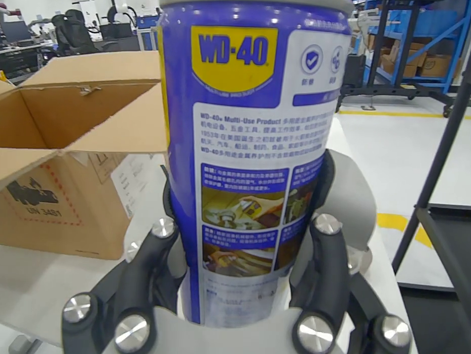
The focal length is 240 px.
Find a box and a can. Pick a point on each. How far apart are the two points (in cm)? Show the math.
Box: at (35, 153), depth ~ 20.5 cm
Can: at (248, 122), depth ~ 6.7 cm
Gap in the image plane ~ 17.1 cm
Depth gap = 20.5 - 6.7 = 13.8 cm
Distance = sqrt(gap in the image plane**2 + depth gap**2) = sqrt(17.1**2 + 13.8**2) = 22.0 cm
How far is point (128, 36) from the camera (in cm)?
403.7
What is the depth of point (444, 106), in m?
2.146
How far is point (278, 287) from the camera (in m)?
0.105
